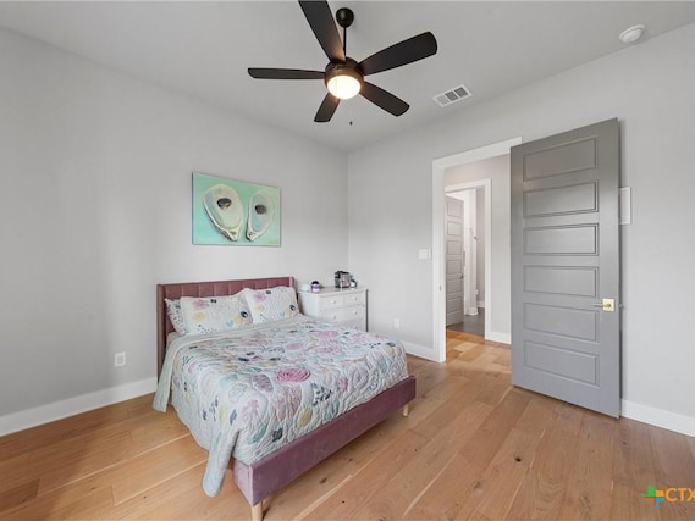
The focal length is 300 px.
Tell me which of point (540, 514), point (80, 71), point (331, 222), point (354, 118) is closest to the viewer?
point (540, 514)

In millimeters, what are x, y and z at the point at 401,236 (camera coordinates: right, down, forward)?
(728, -328, 3994)

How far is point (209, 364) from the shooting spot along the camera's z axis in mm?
1966

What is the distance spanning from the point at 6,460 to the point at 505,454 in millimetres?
3174

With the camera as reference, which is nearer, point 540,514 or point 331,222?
point 540,514

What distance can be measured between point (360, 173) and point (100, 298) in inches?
134

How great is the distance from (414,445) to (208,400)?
138 cm

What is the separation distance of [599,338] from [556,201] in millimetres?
1175

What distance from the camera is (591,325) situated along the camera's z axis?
2.40 m

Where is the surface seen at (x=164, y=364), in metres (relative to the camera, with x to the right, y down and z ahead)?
(-1.56, 0.88, 2.62)

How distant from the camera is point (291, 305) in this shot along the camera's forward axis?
3.41m

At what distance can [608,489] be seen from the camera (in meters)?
1.62

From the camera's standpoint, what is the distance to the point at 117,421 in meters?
2.40

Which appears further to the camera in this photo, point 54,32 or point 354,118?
point 354,118

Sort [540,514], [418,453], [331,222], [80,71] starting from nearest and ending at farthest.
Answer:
[540,514], [418,453], [80,71], [331,222]

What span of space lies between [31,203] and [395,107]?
9.30 feet

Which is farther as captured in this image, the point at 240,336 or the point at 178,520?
the point at 240,336

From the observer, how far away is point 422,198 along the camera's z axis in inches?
148

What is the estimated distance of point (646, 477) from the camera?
1.70 m

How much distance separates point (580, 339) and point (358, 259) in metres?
2.84

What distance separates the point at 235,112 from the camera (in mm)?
3411

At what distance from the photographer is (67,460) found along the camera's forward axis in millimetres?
1962

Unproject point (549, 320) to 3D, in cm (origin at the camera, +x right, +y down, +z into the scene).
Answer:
(181, 53, 263)
